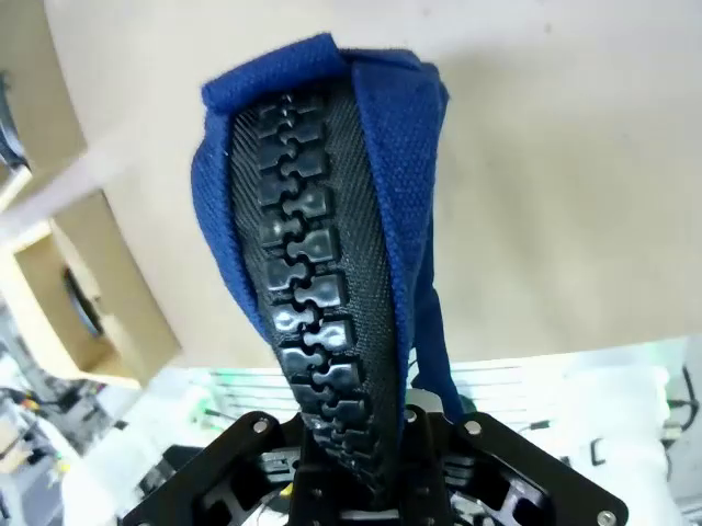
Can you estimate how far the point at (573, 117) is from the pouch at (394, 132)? 22.7 cm
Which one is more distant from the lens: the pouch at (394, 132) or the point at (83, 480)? The point at (83, 480)
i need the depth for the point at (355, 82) 6.6 cm
